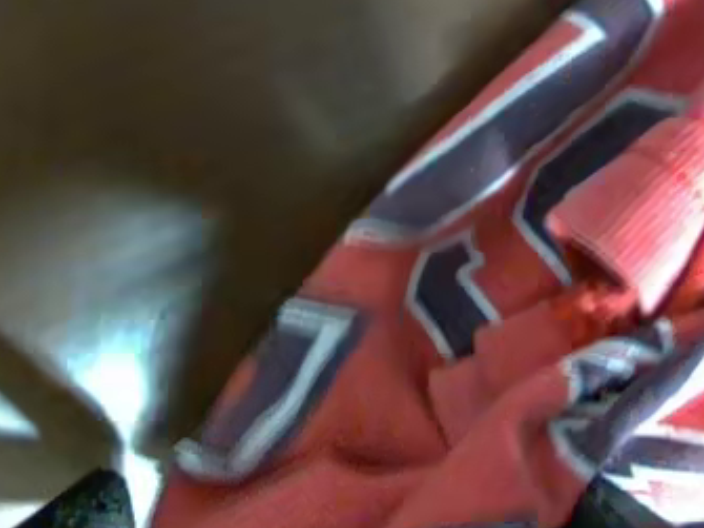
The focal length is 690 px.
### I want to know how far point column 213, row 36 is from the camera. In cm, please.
7.7 cm from the camera.

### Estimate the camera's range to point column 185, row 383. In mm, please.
About 95 mm.

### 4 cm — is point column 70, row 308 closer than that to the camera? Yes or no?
No.

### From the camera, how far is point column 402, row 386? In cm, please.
9.6 cm from the camera.

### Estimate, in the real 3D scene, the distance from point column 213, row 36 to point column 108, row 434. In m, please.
It comes to 0.055 m.

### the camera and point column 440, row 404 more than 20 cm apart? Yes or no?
No.

